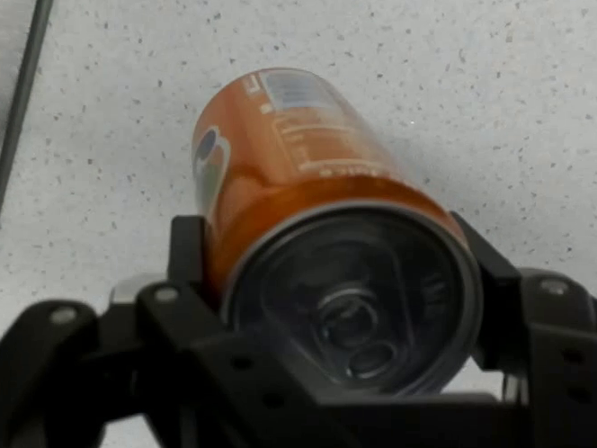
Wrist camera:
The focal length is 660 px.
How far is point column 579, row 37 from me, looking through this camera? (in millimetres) 321 millimetres.
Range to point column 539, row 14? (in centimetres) 31.4 centimetres.
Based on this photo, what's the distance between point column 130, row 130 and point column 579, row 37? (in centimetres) 21.4 centimetres.
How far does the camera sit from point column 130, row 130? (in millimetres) 313 millimetres.
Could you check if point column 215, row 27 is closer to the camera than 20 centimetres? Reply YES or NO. NO.
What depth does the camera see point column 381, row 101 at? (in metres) 0.323 metres.
